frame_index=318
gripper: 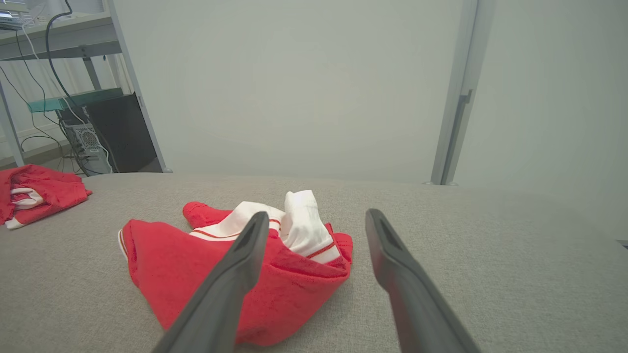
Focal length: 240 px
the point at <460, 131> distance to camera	0.668 m
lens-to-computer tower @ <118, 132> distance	1.265 m
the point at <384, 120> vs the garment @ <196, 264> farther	the point at <384, 120>
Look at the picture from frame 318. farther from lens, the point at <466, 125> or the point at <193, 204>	the point at <466, 125>
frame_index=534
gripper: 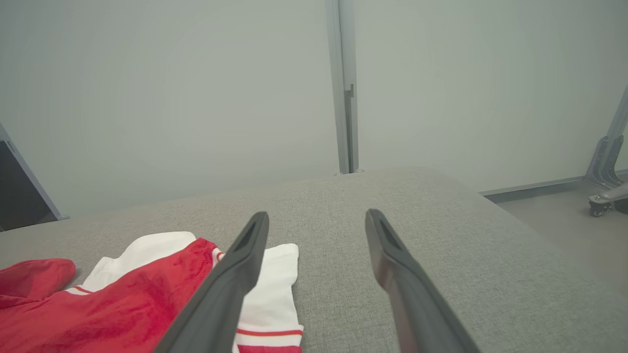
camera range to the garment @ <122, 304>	0.214 m
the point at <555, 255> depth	0.258 m
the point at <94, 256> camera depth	0.319 m
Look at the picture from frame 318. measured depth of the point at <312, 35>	0.626 m
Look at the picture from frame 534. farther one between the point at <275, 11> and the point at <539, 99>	the point at <539, 99>
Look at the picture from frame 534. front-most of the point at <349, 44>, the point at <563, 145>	the point at <349, 44>
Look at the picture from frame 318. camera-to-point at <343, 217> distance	0.343 m
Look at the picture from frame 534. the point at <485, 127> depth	0.796 m
